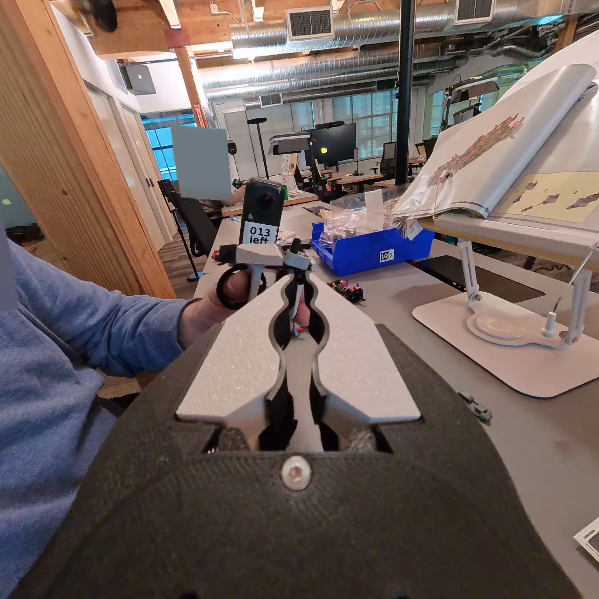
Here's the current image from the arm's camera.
Q: Need to know if the surface at x=597, y=572 is further from the camera than the surface at x=589, y=28. Yes or no?
A: No
Q: Need to know if the surface at x=165, y=65 is further from the camera than the surface at x=534, y=229. Yes or no?
A: Yes
Q: Need to know if the surface at x=344, y=586 is further from the camera than the surface at x=184, y=53. Yes or no?
A: No
